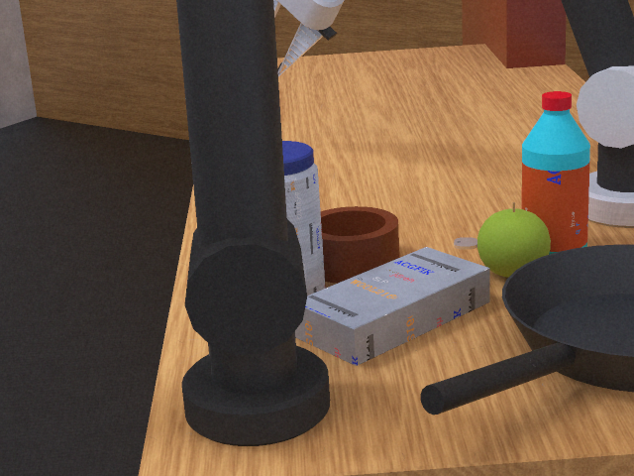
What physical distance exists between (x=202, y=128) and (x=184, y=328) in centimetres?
32.4

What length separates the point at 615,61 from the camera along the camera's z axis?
124.0 centimetres

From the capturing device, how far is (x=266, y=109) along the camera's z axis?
831 millimetres

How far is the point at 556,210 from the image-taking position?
1.171 metres

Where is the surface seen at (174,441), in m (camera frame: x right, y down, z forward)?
(-0.114, 0.163, 0.909)

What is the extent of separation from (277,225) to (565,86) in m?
1.130

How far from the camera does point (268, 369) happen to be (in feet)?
2.948

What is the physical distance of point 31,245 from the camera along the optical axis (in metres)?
3.514

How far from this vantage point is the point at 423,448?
2.879 ft

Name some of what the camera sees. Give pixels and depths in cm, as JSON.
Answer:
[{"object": "key", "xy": [466, 243], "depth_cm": 125.4}, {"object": "bottle", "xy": [558, 174], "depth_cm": 115.6}]

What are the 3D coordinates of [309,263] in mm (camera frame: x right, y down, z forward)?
(-7, 25, 1122)

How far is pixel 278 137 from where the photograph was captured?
85.2 cm

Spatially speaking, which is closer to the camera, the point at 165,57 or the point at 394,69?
the point at 394,69

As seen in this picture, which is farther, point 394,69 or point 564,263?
point 394,69

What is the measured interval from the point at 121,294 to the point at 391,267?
2098 millimetres

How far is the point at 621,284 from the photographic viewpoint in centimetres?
110.9

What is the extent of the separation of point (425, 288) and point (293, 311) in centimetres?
23.7

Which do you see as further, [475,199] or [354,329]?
[475,199]
